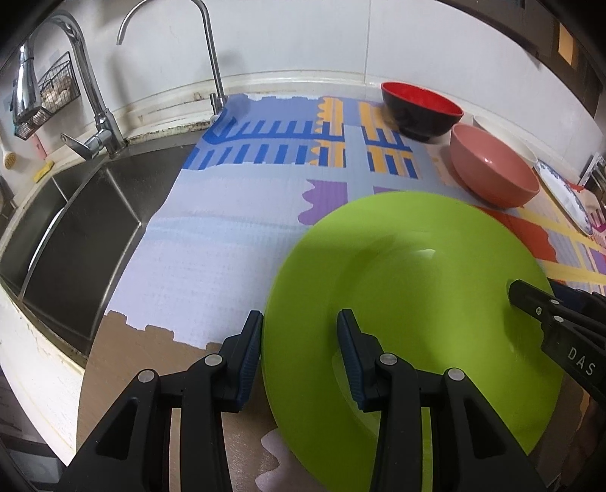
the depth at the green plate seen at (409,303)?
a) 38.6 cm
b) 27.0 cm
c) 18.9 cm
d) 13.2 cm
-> d
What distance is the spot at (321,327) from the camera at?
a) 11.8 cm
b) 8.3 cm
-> a
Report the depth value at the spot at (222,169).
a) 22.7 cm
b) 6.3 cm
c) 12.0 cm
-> a
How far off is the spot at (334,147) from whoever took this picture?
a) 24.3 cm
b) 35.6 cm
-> a
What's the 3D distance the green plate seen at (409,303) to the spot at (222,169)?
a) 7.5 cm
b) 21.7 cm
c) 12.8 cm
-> b
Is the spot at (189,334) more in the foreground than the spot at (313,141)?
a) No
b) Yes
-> b
